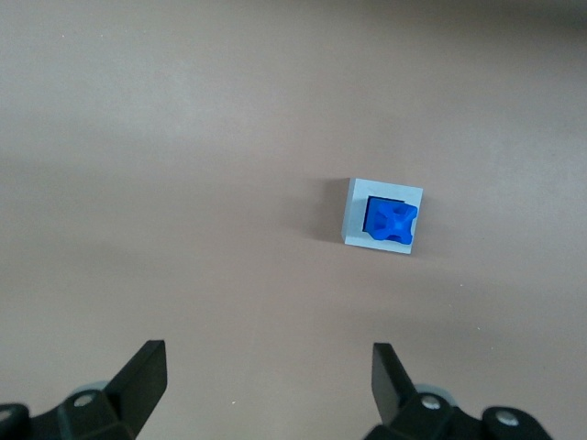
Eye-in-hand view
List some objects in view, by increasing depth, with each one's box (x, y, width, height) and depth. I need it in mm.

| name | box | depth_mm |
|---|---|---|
| blue plastic block | [342, 179, 81, 75] | 415 |
| light blue square box | [342, 179, 81, 75] | 470 |

